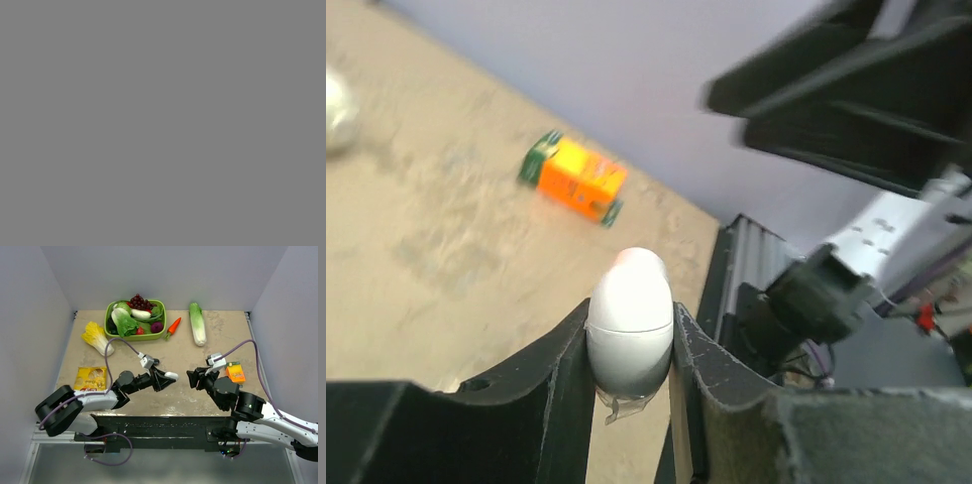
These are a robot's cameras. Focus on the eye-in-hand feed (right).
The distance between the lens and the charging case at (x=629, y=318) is 10.8 centimeters.
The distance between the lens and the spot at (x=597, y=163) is 51.8 centimeters.
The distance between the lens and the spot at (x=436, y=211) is 39.8 centimeters.
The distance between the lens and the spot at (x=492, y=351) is 32.5 centimeters.
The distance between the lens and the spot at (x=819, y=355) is 52.5 centimeters.
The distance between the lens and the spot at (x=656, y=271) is 13.4 centimeters.
